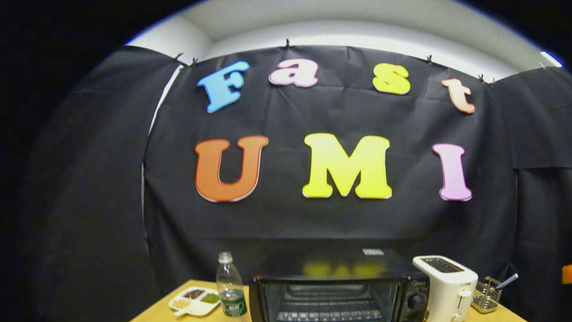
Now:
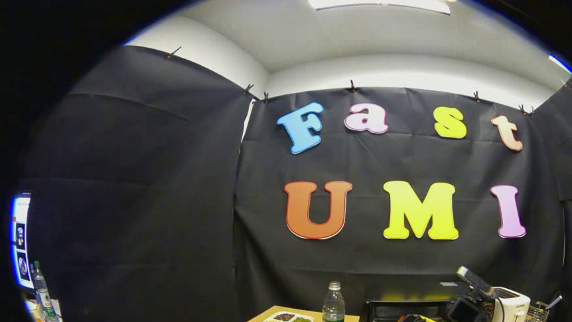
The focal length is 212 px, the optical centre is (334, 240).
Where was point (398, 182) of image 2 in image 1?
[322, 134]
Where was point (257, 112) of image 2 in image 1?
[181, 77]
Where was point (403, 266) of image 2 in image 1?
[325, 229]
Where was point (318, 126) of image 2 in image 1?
[239, 83]
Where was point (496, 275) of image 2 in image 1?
[435, 241]
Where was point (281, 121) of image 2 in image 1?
[202, 82]
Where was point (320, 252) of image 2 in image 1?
[232, 216]
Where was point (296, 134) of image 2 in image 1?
[215, 93]
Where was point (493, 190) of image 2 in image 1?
[435, 148]
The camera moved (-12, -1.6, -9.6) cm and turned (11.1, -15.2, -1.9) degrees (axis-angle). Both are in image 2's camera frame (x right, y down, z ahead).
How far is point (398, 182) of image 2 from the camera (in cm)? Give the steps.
Same point in image 1: (322, 134)
Lens distortion: too large to triangulate
Depth ≈ 87.7 cm
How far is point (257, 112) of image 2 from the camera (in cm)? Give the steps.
Same point in image 1: (181, 77)
Lens distortion: too large to triangulate
Depth ≈ 95.2 cm
